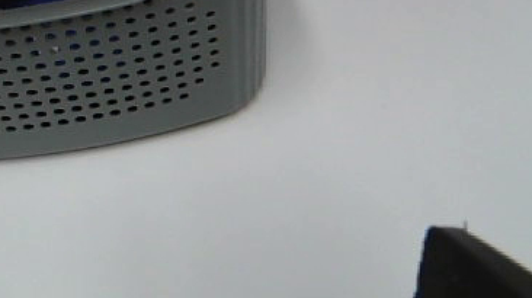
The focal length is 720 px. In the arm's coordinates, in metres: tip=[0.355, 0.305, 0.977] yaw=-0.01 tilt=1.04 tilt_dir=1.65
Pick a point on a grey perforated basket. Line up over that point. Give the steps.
Grey perforated basket: at (80, 71)
Where the gripper would land: below the picture
Gap right in the picture ≈ -0.067 m
Gap up in the picture ≈ 0.197 m
Picture right, in the arm's axes = (cos(yaw), sin(yaw)) = (cos(-0.01), sin(-0.01)) = (1.000, -0.010)
Picture up, in the arm's axes = (-sin(yaw), cos(yaw)) = (0.010, 1.000)
Move = gap right · picture right + gap up · picture up = -0.067 · (1.000, -0.010) + 0.197 · (0.010, 1.000) = (-0.065, 0.198) m
Goal = tip + move = (0.355, 0.305) + (-0.065, 0.198) = (0.290, 0.503) m
Length of the move = √((-0.065)² + 0.198²) = 0.208 m
Lined up before moving (within 0.02 m)? 0.208 ≥ 0.02, so no
